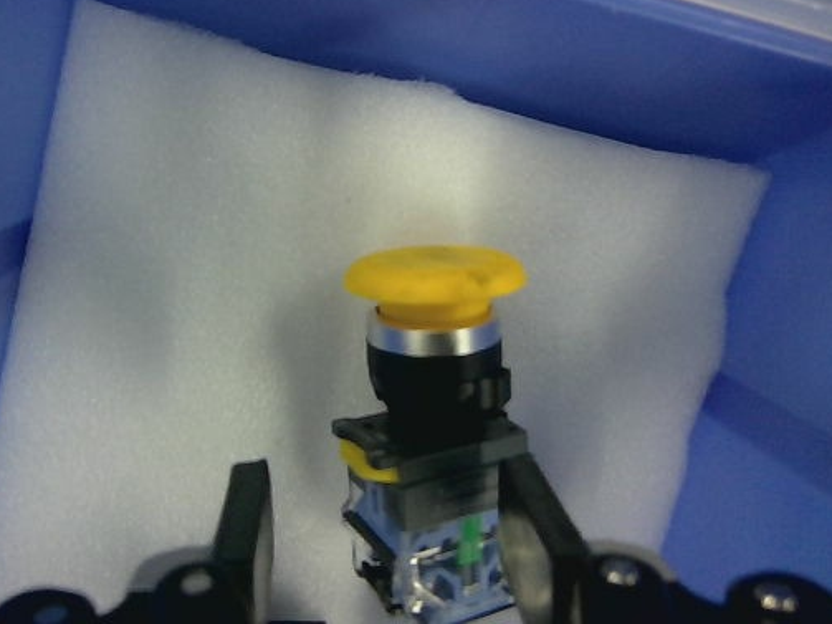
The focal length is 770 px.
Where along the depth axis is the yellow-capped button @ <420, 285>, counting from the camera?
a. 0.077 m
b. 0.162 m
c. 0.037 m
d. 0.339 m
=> b. 0.162 m
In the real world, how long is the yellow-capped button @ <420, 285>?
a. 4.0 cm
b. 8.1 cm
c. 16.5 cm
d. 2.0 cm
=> a. 4.0 cm
